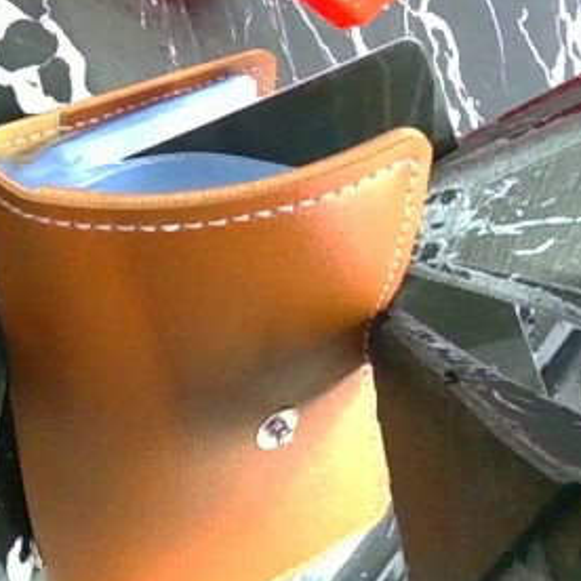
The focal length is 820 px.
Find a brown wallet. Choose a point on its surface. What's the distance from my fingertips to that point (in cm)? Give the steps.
Where the fingertips would meet: pixel (184, 329), depth ≈ 14.9 cm
Brown wallet: pixel (194, 384), depth ≈ 12.5 cm
Forward = object depth − fingertip depth = 12.5 − 14.9 = -2.4 cm
Right of the fingertips ≈ 0.2 cm
Down from the fingertips ≈ 0.5 cm
Straight-line distance = √(forward² + right² + down²) = √((-2.4)² + 0.2² + 0.5²) = 2.5 cm
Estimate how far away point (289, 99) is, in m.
0.132
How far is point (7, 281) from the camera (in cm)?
12.7
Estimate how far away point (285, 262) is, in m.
0.116
